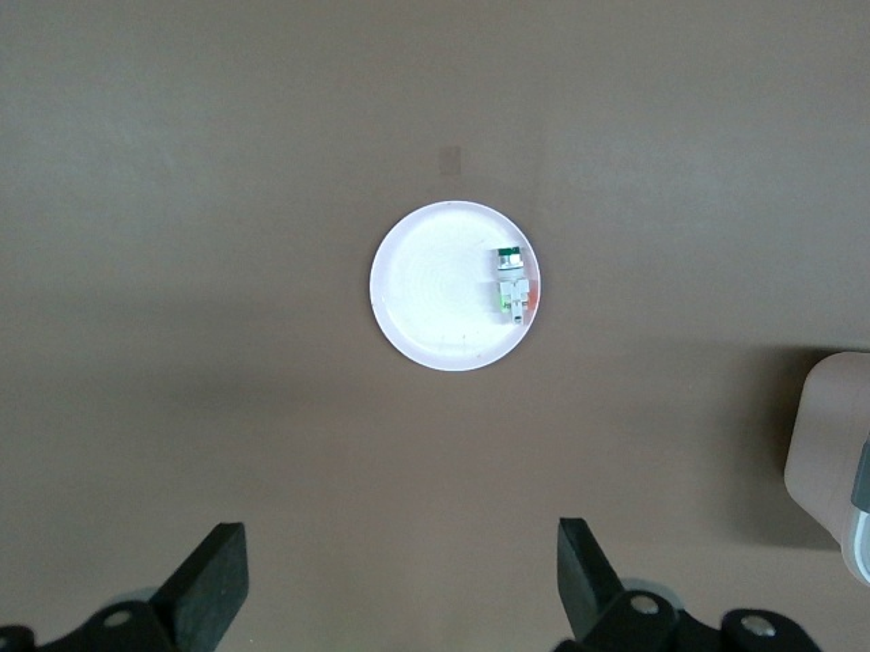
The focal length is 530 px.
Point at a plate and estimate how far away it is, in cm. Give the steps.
Pixel: (432, 284)
Opposite edges: (370, 285), (540, 285)
Size in pixels = 540 − 370 = 170 px
Actual size ≈ 18.5 cm
Distance from the camera = focal length × actual size ÷ size in pixels = 530 × 18.5 ÷ 170 = 57.7 cm
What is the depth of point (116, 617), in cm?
10.2
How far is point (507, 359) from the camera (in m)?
0.604
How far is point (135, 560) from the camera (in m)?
0.640
